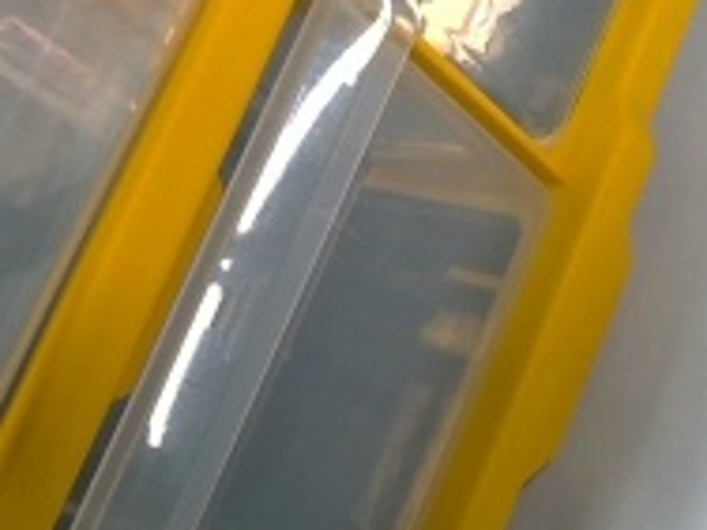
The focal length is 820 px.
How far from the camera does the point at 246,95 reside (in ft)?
0.43

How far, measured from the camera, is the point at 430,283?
170 millimetres

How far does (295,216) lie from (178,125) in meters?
0.02

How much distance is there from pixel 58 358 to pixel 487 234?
0.10 m

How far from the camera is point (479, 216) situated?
0.18m

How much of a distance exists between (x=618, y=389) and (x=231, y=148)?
0.11 metres

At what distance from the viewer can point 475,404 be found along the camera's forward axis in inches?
7.13

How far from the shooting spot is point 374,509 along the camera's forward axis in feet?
0.55

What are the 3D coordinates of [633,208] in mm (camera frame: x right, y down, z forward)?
(63, -13, 195)

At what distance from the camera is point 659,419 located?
18.1 centimetres

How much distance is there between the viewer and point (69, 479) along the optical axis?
118 millimetres

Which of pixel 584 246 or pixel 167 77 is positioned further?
pixel 584 246

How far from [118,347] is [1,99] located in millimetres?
40

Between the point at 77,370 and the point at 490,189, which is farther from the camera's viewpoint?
the point at 490,189

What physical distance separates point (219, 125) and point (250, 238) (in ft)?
0.06

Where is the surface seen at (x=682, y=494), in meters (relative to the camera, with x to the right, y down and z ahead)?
(0.066, 0.047, 0.172)

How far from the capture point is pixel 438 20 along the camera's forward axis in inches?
6.42

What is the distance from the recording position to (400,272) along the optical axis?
16.3 centimetres

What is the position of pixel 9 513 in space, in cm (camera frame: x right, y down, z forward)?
(-5.0, 3.6, 11.3)

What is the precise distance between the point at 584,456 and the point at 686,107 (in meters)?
0.09
